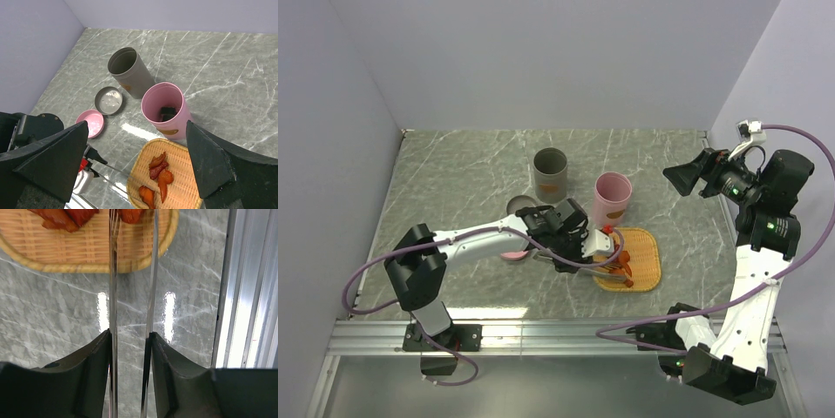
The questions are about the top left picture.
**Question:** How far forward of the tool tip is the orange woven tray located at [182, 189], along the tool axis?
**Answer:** 2.9 centimetres.

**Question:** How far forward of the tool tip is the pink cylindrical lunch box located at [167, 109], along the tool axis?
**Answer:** 23.4 centimetres.

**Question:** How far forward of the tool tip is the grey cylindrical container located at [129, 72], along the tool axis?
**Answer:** 30.5 centimetres.

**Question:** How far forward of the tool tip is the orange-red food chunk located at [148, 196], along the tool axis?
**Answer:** 1.4 centimetres.

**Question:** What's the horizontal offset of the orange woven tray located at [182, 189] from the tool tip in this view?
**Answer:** 10.9 centimetres to the right.

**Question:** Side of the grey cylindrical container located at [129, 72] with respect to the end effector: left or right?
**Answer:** Left.

